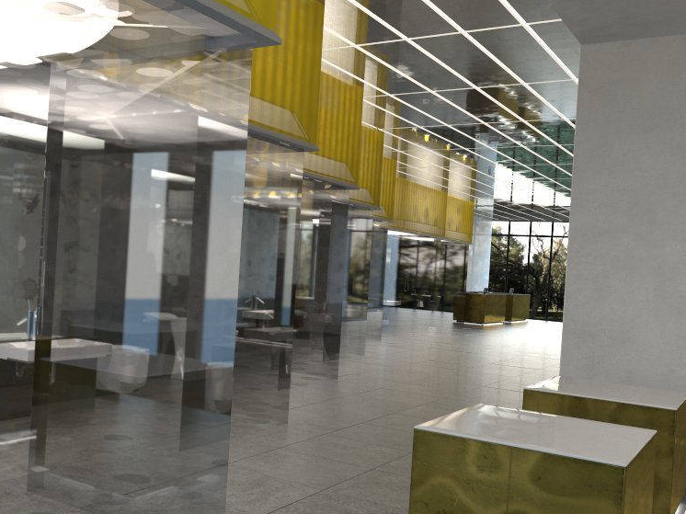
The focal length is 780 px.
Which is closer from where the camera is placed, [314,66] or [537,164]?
[314,66]

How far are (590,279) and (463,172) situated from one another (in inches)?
718

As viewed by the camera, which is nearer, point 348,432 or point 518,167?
point 348,432

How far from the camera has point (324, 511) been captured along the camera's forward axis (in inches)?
285

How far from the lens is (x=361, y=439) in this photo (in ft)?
34.8

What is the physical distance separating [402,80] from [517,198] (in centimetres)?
2264

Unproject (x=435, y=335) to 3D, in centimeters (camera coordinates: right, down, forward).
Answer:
(332, 296, 3103)

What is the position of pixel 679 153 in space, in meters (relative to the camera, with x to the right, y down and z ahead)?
(4.00, -1.27, 10.81)

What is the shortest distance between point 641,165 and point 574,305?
6.38 ft

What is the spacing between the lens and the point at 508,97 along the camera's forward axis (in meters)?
17.1

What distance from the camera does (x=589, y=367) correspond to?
438 inches

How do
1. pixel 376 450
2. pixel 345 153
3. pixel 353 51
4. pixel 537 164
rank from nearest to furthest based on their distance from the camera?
1. pixel 376 450
2. pixel 353 51
3. pixel 345 153
4. pixel 537 164

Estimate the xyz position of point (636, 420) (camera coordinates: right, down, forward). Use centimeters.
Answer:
(260, 151, 794)

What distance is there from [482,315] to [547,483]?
35.9m

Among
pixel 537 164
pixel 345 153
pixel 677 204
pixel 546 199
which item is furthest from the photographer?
pixel 546 199

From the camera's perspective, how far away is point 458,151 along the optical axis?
2428 centimetres

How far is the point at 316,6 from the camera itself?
436 inches

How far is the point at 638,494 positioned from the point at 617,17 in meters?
6.38

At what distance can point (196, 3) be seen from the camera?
4.99 metres

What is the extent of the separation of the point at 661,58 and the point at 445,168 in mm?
17574

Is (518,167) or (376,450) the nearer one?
(376,450)

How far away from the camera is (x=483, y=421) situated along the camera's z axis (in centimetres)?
612

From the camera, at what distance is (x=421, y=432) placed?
18.5 feet
